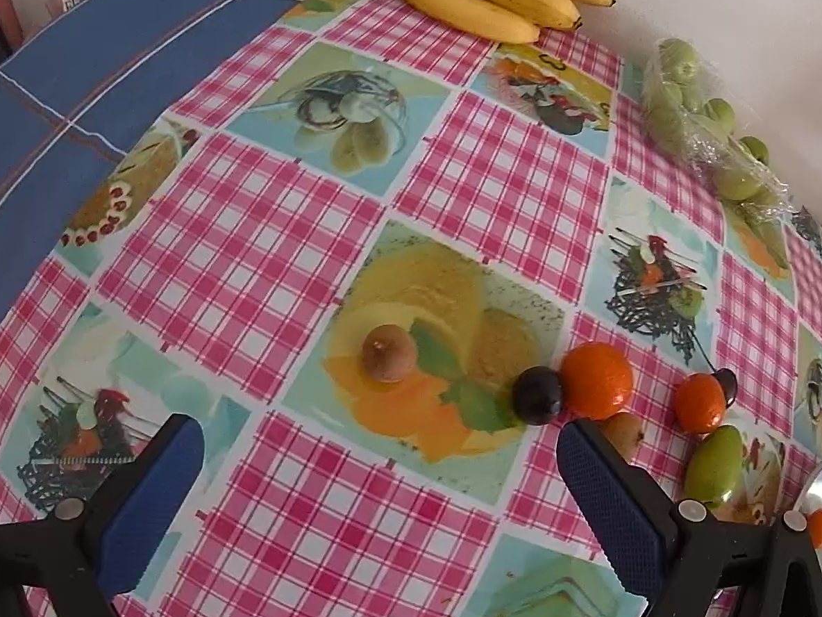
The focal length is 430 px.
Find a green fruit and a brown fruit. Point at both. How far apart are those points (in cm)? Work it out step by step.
Green fruit: at (714, 470), depth ~ 16.3 cm
Brown fruit: at (387, 347), depth ~ 18.2 cm
Offset across the image ~ 19.4 cm
Depth offset = 18.2 - 16.3 = 1.9 cm
Total distance = sqrt(offset across the image**2 + depth offset**2) = sqrt(19.4**2 + 1.9**2) = 19.5 cm
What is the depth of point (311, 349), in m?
0.20
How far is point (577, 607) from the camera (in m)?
0.16
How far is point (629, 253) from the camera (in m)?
0.24
